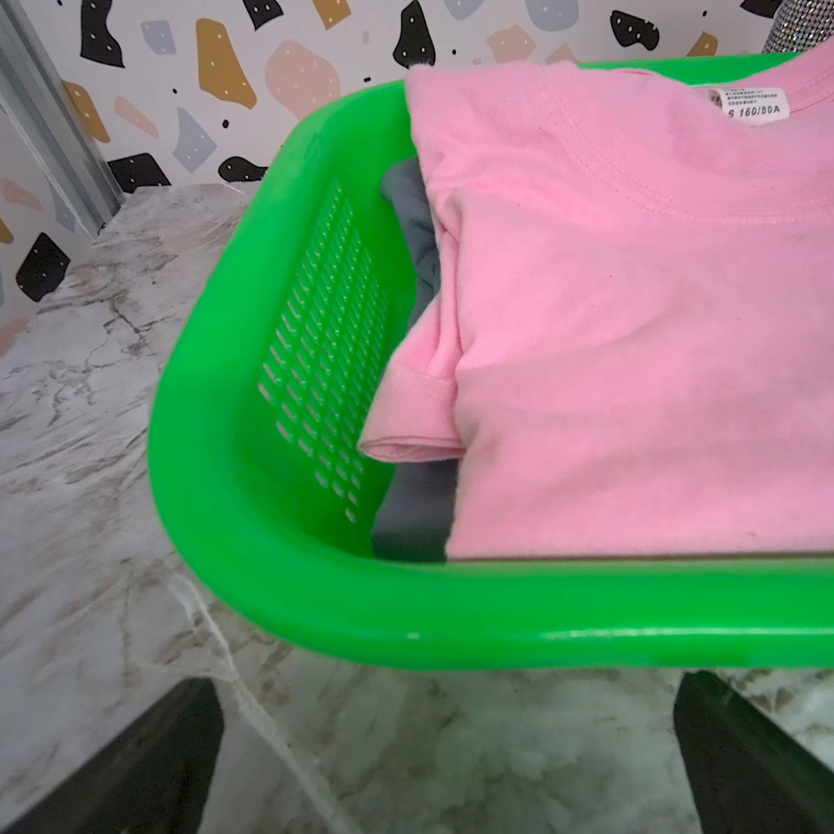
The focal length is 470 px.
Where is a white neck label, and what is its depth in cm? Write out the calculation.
Pixel: (755, 107)
Endpoints: (718, 106), (789, 106)
Size in the image = 789 - 718 = 71 px
True size: about 3.2 cm
Distance = focal length * true size / size in the image = 470 * 3.2 / 71 = 21.2 cm
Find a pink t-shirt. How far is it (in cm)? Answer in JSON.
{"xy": [764, 325], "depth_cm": 14.4}
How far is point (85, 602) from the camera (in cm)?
18.0
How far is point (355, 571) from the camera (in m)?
0.082
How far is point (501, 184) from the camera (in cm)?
19.9
